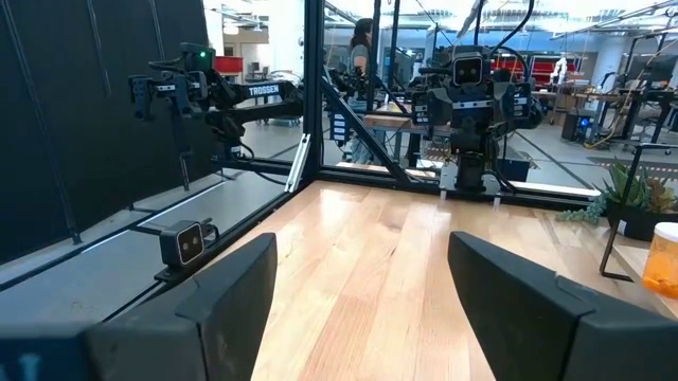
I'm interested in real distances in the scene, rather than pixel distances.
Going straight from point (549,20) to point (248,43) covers 390.9 centimetres.
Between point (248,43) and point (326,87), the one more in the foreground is point (326,87).
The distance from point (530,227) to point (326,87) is 50.4 centimetres.
